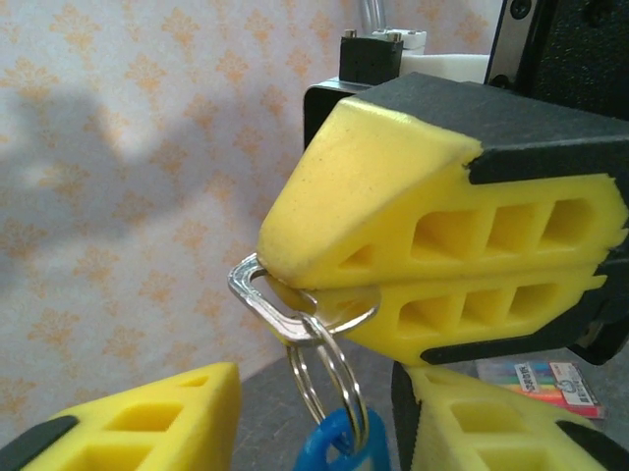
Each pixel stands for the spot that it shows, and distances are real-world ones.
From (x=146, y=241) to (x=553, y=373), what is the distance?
2.031ft

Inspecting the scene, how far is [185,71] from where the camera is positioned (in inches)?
23.29

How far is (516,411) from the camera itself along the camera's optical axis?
0.07m

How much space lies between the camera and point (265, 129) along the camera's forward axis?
0.69 meters

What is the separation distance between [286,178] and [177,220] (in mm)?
221

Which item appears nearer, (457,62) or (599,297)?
(599,297)

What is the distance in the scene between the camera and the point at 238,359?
0.70 metres

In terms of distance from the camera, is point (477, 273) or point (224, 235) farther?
point (224, 235)

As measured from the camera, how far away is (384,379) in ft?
2.05

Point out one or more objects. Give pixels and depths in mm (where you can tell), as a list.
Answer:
- double-wire keyring [333, 378]
- blue tag [328, 449]
- keys [255, 293]: 67 mm

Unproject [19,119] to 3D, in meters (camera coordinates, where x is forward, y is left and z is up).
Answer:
(0.472, 0.358, 0.145)

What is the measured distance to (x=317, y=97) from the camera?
15.2 centimetres

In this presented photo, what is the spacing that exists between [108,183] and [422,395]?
573 mm

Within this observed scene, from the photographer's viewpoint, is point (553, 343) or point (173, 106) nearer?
point (553, 343)

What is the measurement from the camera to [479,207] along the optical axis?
2.37 inches

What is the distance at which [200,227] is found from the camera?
2.082 ft

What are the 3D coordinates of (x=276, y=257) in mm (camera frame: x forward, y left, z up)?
(67, 6, -4)
